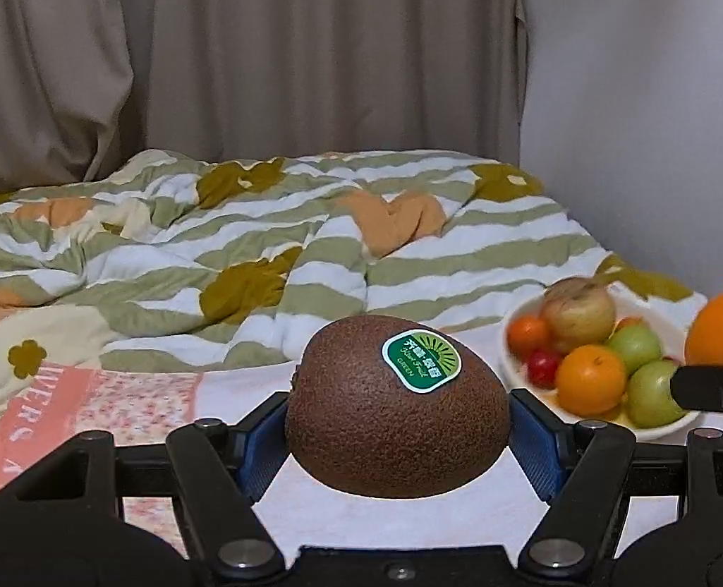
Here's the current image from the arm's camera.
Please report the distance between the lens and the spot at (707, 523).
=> 5.8 cm
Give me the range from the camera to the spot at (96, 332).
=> 74.9 cm
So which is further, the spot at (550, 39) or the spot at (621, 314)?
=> the spot at (550, 39)
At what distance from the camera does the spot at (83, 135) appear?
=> 121.4 cm
